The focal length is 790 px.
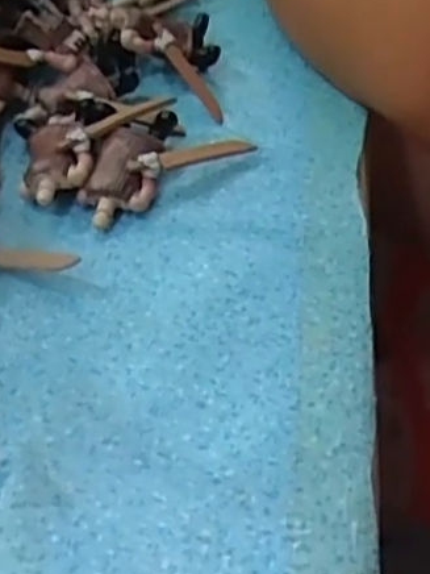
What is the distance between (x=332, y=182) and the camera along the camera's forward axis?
1.125 ft

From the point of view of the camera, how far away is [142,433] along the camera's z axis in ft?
0.900

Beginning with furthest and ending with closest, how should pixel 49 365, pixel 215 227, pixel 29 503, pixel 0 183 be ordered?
1. pixel 0 183
2. pixel 215 227
3. pixel 49 365
4. pixel 29 503

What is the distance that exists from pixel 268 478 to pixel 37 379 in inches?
3.61

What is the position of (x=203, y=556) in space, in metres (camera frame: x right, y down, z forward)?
(-0.003, 0.082, 0.250)

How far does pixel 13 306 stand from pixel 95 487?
88 millimetres

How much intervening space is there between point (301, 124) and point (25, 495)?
20.4 centimetres

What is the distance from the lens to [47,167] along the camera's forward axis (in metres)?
0.337

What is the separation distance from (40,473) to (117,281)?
0.082 metres

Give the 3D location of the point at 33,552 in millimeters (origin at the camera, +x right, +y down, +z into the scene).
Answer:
(-56, 82, 255)

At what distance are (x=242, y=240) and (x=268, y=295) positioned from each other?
0.101 feet

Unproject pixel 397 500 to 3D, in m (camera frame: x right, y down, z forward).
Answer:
(0.222, 0.258, 0.977)

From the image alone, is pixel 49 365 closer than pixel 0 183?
Yes

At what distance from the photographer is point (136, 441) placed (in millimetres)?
272

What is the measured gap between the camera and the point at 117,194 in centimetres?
33.5

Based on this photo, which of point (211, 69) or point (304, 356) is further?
point (211, 69)

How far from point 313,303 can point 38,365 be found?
0.105 metres

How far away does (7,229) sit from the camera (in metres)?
0.343

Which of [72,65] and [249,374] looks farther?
[72,65]

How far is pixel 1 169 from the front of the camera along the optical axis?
0.375m

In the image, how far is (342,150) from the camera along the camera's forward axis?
0.355 m

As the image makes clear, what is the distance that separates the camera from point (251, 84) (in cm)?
39.3

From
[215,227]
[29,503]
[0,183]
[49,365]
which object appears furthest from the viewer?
[0,183]
